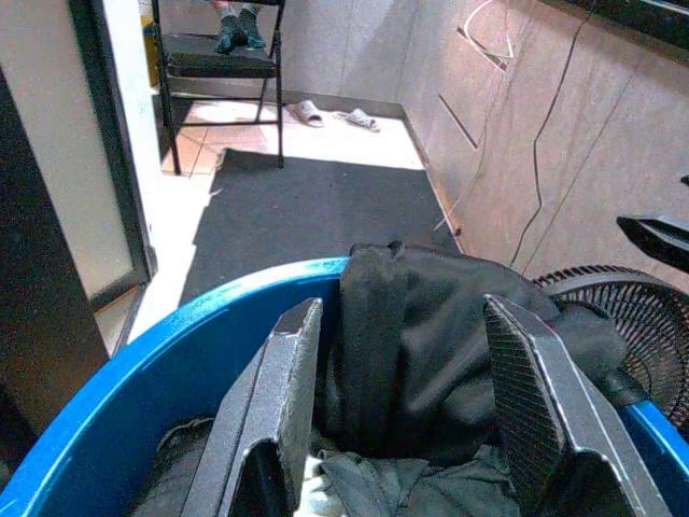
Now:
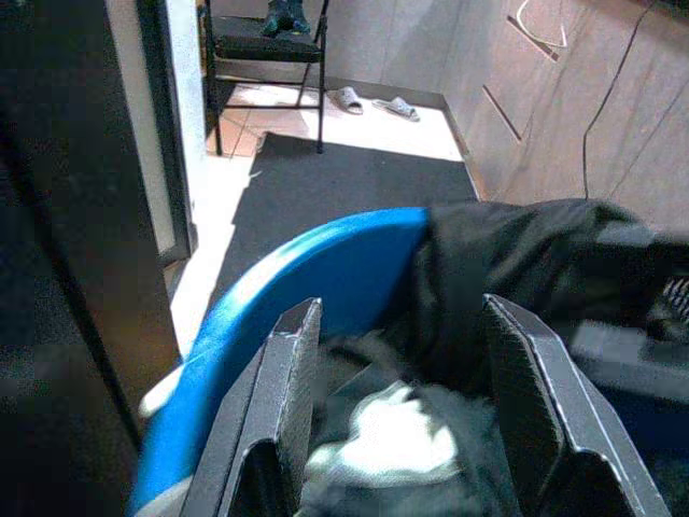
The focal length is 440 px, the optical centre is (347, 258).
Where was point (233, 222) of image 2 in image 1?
[194, 242]
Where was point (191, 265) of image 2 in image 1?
[150, 289]
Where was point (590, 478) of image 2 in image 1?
on the gripper
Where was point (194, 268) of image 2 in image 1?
[153, 293]
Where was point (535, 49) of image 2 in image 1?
[485, 59]
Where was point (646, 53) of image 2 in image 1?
[586, 63]
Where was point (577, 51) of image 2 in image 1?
[523, 61]
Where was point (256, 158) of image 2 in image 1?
[216, 176]
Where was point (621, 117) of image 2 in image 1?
[568, 124]
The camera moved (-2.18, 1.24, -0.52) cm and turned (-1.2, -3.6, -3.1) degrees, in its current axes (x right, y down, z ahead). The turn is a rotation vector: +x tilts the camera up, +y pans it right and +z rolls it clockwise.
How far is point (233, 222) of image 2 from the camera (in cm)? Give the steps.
Same point in image 1: (194, 242)
Lens distortion: small
Without the rotation = (194, 242) rotated by (1.2, 3.6, 3.1) degrees = (226, 226)
Parallax in x = 226 − 233 = -7 px, too small to triangulate
Depth ≈ 126.2 cm
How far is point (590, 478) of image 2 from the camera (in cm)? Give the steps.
Same point in image 1: it moves with the camera, so can't triangulate
Depth ≈ 6.6 cm
